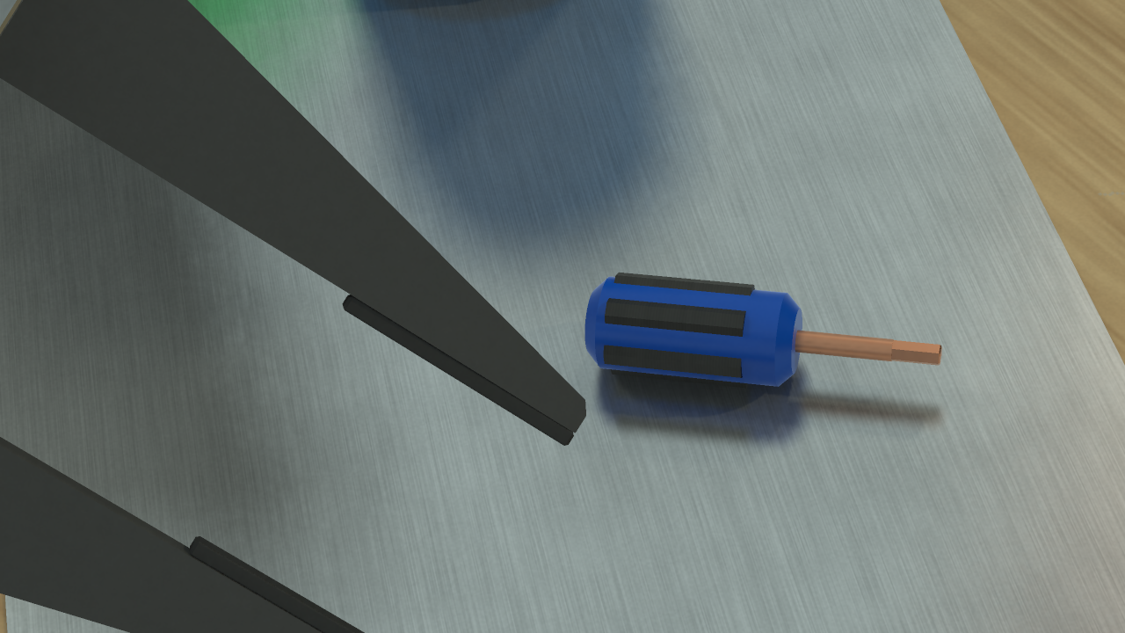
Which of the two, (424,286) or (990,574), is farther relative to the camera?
(990,574)

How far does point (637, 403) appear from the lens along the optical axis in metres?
0.466

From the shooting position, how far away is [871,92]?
1.688 feet

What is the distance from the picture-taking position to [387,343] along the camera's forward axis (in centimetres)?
48.5

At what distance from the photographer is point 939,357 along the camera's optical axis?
448mm

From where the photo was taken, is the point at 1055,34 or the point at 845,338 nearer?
the point at 845,338

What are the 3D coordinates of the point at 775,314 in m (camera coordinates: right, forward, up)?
(0.044, 0.449, 0.000)

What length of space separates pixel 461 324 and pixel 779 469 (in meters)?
0.147

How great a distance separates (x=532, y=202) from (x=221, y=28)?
108 millimetres

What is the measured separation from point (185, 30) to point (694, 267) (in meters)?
0.200

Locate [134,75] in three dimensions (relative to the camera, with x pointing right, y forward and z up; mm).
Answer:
(-61, 307, 34)

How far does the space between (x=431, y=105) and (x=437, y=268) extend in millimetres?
219

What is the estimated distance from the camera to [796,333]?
0.455 metres

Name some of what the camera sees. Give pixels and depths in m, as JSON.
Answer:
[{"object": "screwdriver", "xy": [715, 332], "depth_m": 0.451}]

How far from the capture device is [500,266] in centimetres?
49.5

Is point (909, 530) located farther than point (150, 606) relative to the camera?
Yes

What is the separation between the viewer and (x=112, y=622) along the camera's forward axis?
0.315 meters

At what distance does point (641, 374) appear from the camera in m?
0.465
